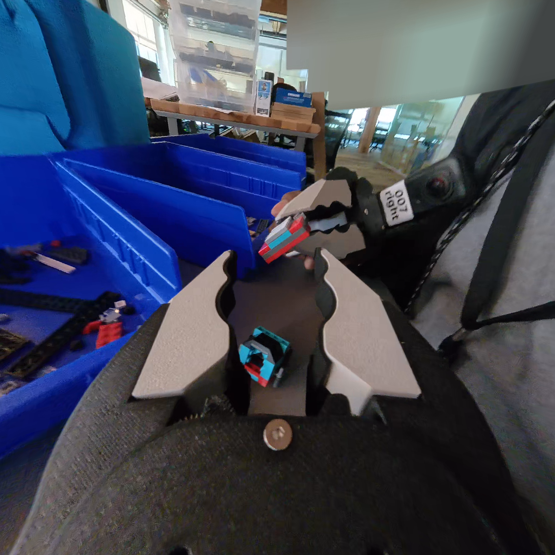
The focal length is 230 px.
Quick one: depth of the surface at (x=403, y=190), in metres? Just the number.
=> 0.234
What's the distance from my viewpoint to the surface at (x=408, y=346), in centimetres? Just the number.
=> 7.4
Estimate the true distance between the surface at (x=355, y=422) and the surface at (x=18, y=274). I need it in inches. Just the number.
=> 14.4
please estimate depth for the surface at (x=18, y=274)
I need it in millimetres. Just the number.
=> 256
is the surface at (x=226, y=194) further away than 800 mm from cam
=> No.
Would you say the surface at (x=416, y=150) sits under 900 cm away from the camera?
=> Yes.
